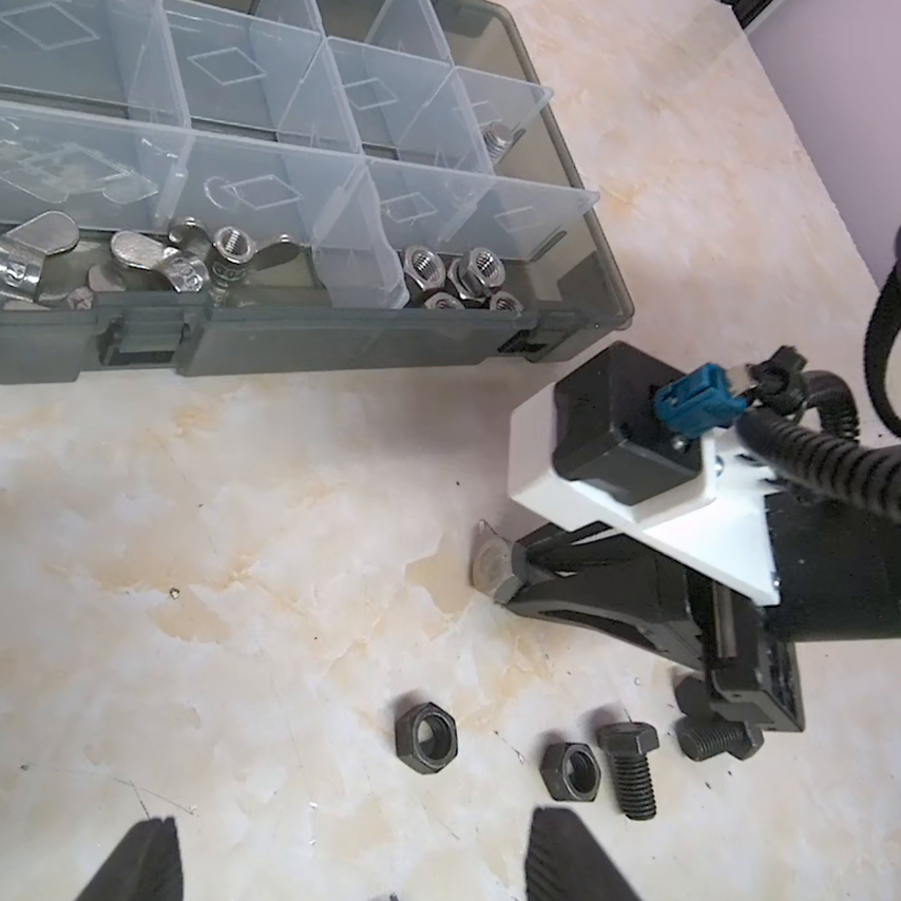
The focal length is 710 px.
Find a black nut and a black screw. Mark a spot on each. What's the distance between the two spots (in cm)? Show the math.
Black nut: at (425, 728), depth ≈ 27.0 cm
Black screw: at (629, 741), depth ≈ 29.3 cm
Difference across the image ≈ 8.8 cm
Depth difference = 29.3 − 27.0 = 2.3 cm
Distance = √(difference across the image² + depth difference²) = √(8.8² + 2.3²) = 9.1 cm
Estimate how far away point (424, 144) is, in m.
0.364
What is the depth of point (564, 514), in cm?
21.0
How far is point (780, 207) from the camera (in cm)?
60.0
